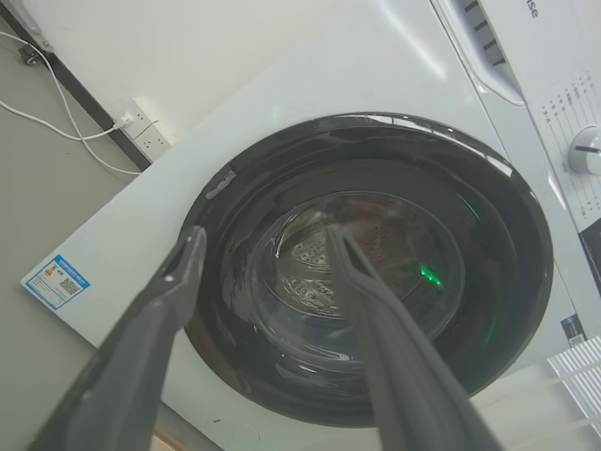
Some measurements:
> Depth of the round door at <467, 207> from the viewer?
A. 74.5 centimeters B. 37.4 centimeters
B.
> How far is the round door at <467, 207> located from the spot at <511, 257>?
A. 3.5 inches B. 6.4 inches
A.
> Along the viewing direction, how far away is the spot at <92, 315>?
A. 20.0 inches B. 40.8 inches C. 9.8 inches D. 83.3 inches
A.
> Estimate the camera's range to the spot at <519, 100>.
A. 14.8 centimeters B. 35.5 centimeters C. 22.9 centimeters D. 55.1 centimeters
B.
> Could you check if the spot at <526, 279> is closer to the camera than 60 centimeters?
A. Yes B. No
A.
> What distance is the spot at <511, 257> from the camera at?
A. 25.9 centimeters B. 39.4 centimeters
B.
